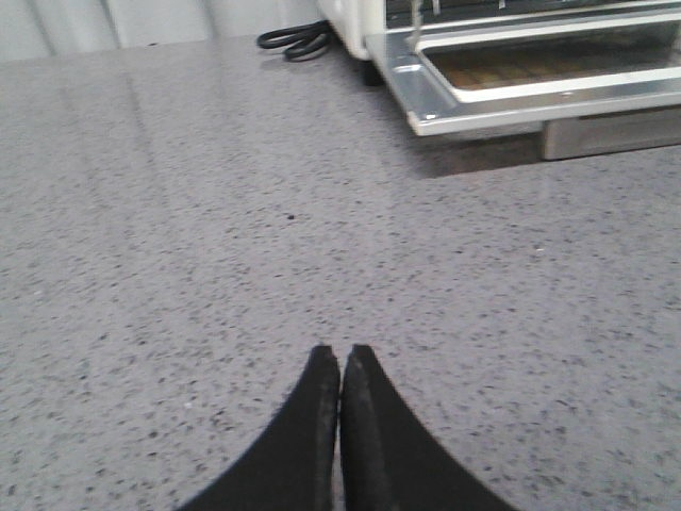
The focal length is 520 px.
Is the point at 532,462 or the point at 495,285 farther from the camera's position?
the point at 495,285

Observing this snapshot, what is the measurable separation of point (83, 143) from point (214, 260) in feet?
0.63

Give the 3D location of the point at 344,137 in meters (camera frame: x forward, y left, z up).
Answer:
(0.340, -0.002, 0.063)

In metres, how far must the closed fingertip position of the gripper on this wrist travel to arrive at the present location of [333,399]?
0.03

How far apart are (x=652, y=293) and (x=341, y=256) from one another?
0.12m

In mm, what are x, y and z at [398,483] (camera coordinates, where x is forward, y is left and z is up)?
(65, -7, -31)

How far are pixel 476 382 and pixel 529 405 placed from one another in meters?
0.02

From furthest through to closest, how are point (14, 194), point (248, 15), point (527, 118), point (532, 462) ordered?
point (248, 15)
point (14, 194)
point (527, 118)
point (532, 462)

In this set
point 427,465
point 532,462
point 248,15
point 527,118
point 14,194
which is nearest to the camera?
point 427,465

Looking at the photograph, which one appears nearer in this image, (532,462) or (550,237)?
(532,462)

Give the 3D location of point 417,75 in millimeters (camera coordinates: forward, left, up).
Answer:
(319, -46, 97)

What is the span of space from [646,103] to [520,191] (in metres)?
0.08

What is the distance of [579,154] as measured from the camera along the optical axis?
0.29 metres

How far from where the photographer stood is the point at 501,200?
0.26m

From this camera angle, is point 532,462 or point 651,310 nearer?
point 532,462

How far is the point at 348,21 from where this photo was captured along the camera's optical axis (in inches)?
15.02

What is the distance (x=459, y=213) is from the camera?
25.4cm

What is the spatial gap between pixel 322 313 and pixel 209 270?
0.06m

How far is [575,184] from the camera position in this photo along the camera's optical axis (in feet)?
0.88

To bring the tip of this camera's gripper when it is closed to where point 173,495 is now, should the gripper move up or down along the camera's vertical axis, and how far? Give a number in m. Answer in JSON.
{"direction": "down", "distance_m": 0.040}

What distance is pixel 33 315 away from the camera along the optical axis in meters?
0.22

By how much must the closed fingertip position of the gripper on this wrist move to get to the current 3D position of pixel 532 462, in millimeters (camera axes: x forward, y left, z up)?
(31, -54, -30)

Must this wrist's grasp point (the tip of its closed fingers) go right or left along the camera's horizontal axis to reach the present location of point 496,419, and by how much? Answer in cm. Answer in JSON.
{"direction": "right", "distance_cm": 4.7}

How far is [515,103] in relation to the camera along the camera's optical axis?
0.893 feet

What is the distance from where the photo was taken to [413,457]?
7.2cm

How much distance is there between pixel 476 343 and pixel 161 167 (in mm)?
226

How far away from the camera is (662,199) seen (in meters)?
0.25
